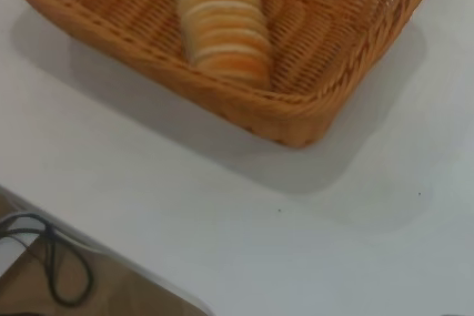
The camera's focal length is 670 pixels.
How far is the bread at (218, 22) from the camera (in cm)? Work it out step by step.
Real size: about 6.0 cm
Endpoints: (182, 30), (262, 14)
Size in pixels = sqrt((262 - 182)^2 + (30 - 14)^2) = 82 px
Depth = focal length * real size / size in pixels = 670 * 6.0 / 82 = 49.0 cm
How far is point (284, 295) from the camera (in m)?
0.449
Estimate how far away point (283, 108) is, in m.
0.410
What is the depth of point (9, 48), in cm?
54.3
